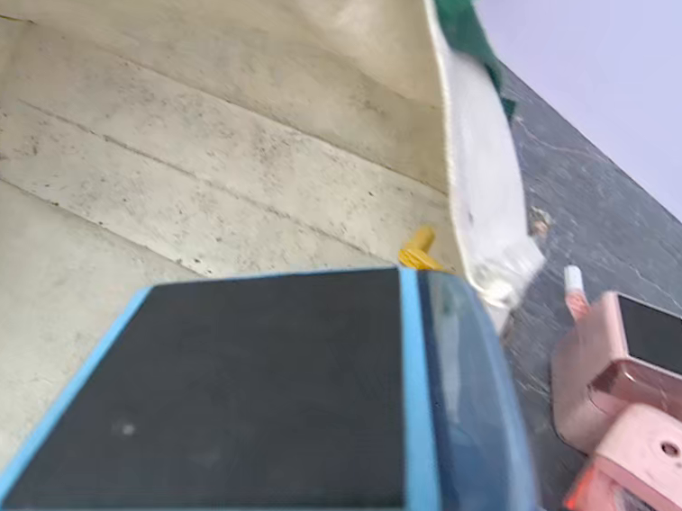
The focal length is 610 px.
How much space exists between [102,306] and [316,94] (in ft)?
0.561

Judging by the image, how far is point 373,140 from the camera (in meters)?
0.340

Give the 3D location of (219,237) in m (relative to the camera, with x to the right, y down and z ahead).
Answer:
(-0.078, -0.012, 0.380)

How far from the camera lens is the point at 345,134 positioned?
0.343 metres

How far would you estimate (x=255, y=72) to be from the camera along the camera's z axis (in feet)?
1.060

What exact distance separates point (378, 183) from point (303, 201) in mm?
47

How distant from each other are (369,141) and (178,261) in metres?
0.145

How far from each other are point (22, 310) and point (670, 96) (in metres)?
0.588

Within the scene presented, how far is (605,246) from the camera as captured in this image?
0.549 m

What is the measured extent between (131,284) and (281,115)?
0.442 feet

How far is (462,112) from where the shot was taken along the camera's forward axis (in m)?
0.169

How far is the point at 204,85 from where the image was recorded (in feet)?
1.121

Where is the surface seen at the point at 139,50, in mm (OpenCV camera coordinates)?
(-115, -109, 331)

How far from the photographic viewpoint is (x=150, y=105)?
1.158 feet

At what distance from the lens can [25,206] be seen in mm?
379

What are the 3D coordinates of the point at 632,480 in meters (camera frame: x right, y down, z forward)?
(0.142, 0.102, 0.317)

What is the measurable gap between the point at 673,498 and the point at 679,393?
0.064m

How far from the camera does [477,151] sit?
0.570 feet
